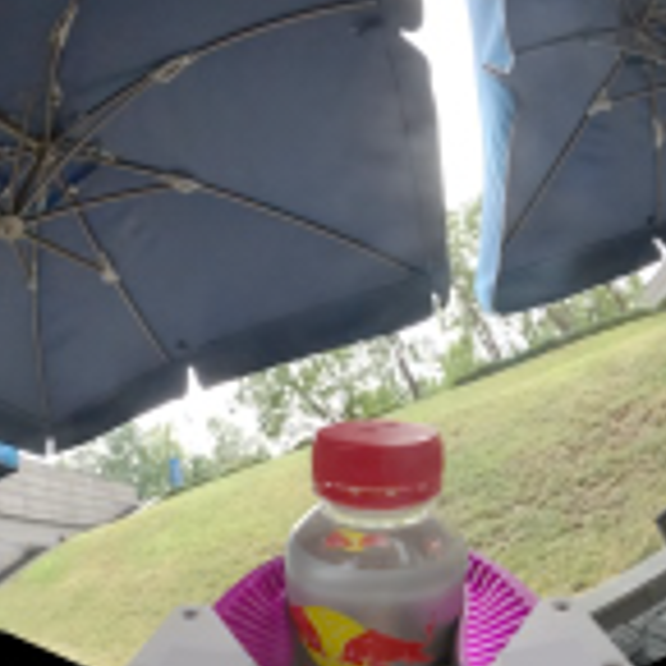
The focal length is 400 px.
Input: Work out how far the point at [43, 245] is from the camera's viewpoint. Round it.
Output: 131 cm
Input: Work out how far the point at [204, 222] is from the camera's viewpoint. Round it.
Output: 149 cm
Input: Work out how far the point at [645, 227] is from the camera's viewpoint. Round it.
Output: 178 cm
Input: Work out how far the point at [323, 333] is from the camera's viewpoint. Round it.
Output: 180 cm
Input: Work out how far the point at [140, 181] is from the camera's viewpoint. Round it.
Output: 130 cm
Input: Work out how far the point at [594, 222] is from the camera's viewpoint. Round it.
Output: 173 cm
